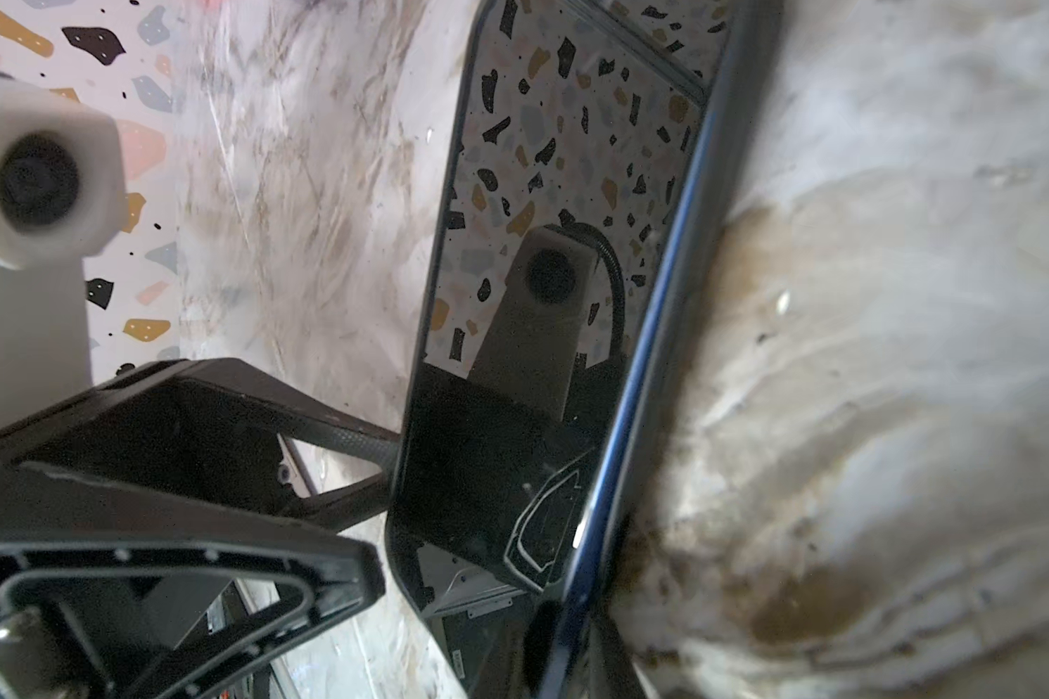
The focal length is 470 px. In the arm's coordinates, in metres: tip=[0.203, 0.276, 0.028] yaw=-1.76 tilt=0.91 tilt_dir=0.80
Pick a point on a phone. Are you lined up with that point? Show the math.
Phone: at (620, 52)
Spot straight below the gripper: (553, 643)
Offset right in the picture ≈ 0.017 m
Offset up in the picture ≈ 0.102 m
Picture right, in the arm's axes = (cos(yaw), sin(yaw)) = (cos(-1.76), sin(-1.76)) = (-0.188, -0.982)
Picture up, in the arm's axes = (-sin(yaw), cos(yaw)) = (0.982, -0.188)
Move = offset right * picture right + offset up * picture up = 0.017 * (-0.188, -0.982) + 0.102 * (0.982, -0.188) = (0.097, -0.036) m
Target = tip + move = (0.203, 0.276) + (0.097, -0.036) = (0.300, 0.240) m
Length of the move = sqrt(0.097^2 + (-0.036)^2) = 0.103 m
Lined up (within 0.02 m)? 0.103 >= 0.02, so no
